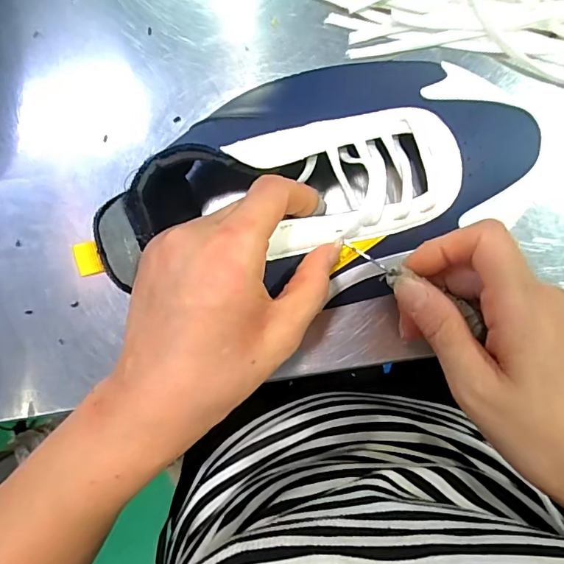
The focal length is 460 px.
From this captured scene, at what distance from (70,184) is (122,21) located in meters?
0.114

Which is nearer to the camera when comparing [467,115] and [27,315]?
[467,115]

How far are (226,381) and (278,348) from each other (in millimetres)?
27

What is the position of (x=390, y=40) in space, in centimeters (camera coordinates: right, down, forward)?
(6.8, -15.1, 28.5)

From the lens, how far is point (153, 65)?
30.5 centimetres

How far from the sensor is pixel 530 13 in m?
0.268

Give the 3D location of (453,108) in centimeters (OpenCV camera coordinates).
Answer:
(9.4, -9.5, 24.9)

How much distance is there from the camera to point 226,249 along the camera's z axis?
0.177 m

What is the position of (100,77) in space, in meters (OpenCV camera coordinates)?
(-0.123, -0.138, 0.308)

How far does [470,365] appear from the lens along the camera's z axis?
19.2cm

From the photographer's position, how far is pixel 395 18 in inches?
11.02

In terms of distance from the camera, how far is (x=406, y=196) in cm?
24.2

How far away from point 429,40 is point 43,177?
0.267m

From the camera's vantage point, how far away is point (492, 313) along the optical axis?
190mm

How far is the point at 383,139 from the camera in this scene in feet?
0.782

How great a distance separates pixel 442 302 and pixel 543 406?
0.056 m

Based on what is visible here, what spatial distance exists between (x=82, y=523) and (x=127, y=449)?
0.139 ft

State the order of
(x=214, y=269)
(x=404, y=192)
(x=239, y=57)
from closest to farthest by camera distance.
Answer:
(x=214, y=269) → (x=404, y=192) → (x=239, y=57)

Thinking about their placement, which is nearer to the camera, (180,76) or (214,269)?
(214,269)

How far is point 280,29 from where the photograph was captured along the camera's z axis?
292 mm

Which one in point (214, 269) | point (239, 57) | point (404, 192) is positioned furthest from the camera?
point (239, 57)

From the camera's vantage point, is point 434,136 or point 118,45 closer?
point 434,136

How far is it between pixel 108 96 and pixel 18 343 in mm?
184
